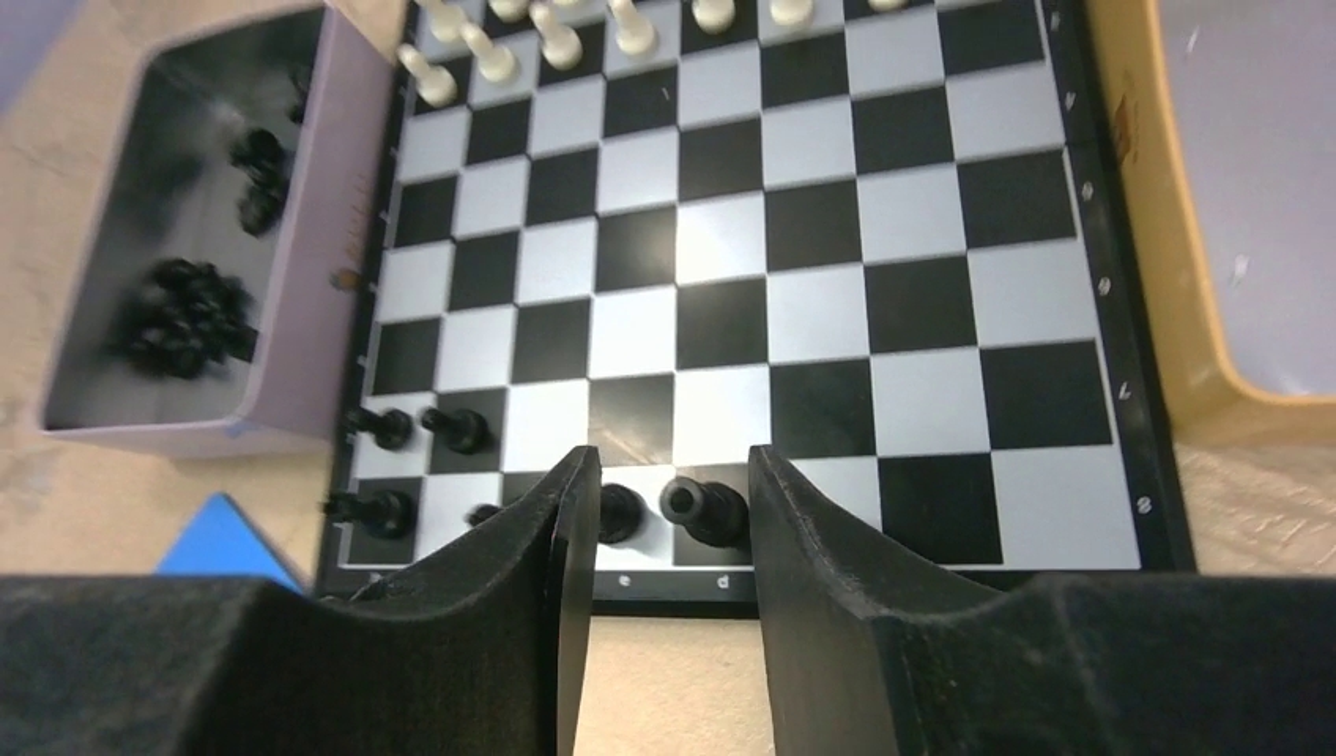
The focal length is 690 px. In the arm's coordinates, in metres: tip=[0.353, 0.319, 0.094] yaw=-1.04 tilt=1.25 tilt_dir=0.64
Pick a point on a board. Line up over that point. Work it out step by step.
Board: at (763, 235)
Where the gripper would land: (744, 508)
Gap right in the picture ~ 0.010 m
Gap up in the picture ~ 0.092 m
Picture right, in the arm's axes = (cos(yaw), sin(yaw)) = (cos(-1.04), sin(-1.04)) = (0.506, -0.862)
Picture up, in the arm's axes = (-sin(yaw), cos(yaw)) = (0.862, 0.506)
Move = gap right * picture right + gap up * picture up = 0.010 * (0.506, -0.862) + 0.092 * (0.862, 0.506) = (0.084, 0.038) m
Goal = tip + move = (0.353, 0.319) + (0.084, 0.038) = (0.437, 0.357) m
Length of the move = sqrt(0.084**2 + 0.038**2) = 0.092 m
Lined up before the move (within 0.02 m)? 0.092 >= 0.02, so no
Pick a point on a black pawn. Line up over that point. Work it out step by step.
Black pawn: at (703, 507)
Where the gripper would land: (744, 508)
Gap right in the picture ~ -0.013 m
Gap up in the picture ~ 0.000 m
Picture right, in the arm's axes = (cos(yaw), sin(yaw)) = (cos(-1.04), sin(-1.04)) = (0.506, -0.862)
Picture up, in the arm's axes = (-sin(yaw), cos(yaw)) = (0.862, 0.506)
Move = gap right * picture right + gap up * picture up = -0.013 * (0.506, -0.862) + 0.000 * (0.862, 0.506) = (-0.007, 0.011) m
Goal = tip + move = (0.353, 0.319) + (-0.007, 0.011) = (0.346, 0.330) m
Length of the move = sqrt((-0.007)**2 + 0.011**2) = 0.013 m
Lined up before the move (within 0.02 m)? 0.013 < 0.02, so yes
